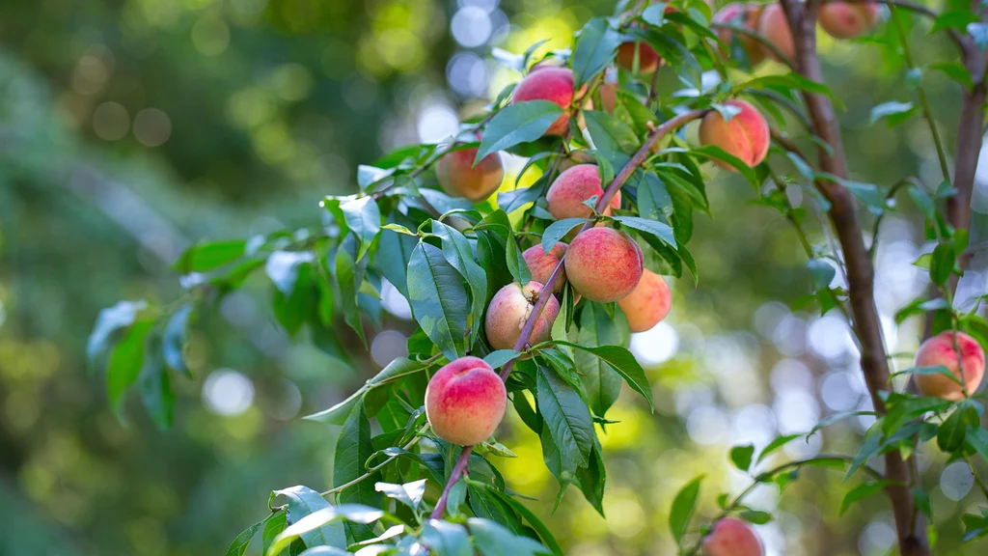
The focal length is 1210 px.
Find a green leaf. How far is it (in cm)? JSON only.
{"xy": [355, 464], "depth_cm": 91.7}
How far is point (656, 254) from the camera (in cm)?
104.1
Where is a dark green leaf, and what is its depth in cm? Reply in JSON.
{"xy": [439, 299], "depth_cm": 89.8}
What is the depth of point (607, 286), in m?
0.90
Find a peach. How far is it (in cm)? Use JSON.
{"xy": [465, 402], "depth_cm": 82.1}
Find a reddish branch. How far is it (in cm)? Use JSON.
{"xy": [561, 279], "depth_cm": 92.9}
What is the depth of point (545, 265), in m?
0.95
